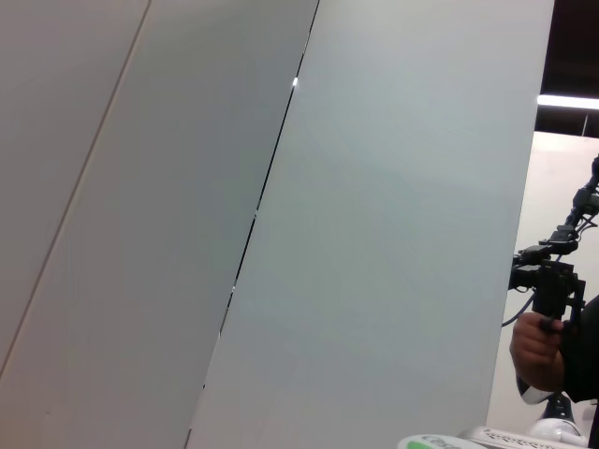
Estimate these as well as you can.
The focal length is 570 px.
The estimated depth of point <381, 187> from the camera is 89.8 centimetres.
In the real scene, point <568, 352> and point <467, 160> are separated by 37.9 centimetres, point to point.
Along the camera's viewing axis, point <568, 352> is 97.1 centimetres out.
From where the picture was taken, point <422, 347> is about 82.2 centimetres away.
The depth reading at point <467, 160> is 88.8 centimetres.
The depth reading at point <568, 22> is 421.3 centimetres.
